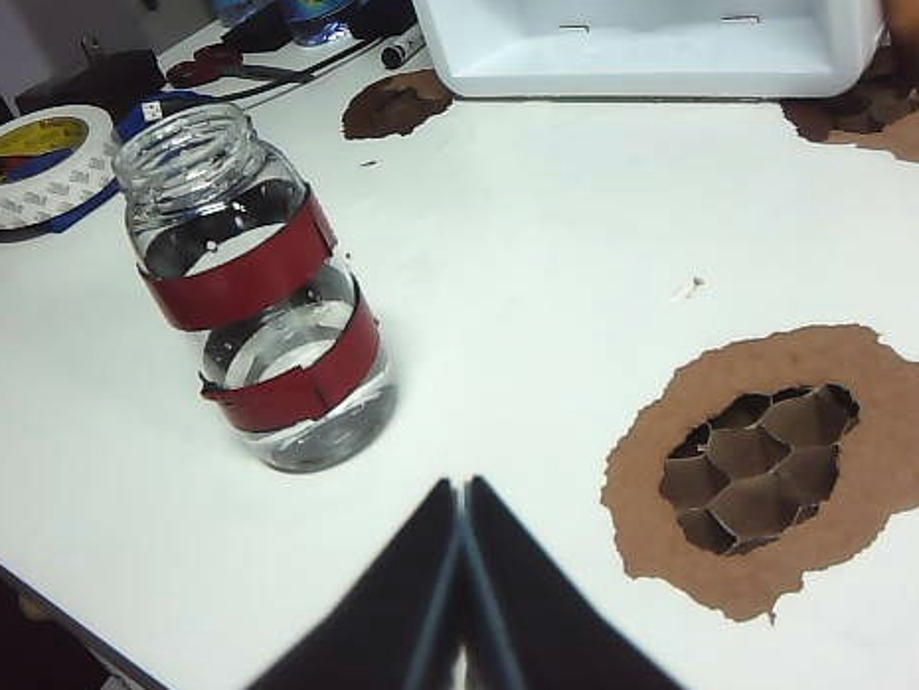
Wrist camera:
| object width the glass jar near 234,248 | 56 mm. |
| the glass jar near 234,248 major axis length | 133 mm. |
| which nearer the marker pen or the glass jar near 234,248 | The glass jar. |
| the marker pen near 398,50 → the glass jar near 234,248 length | 401 mm. |
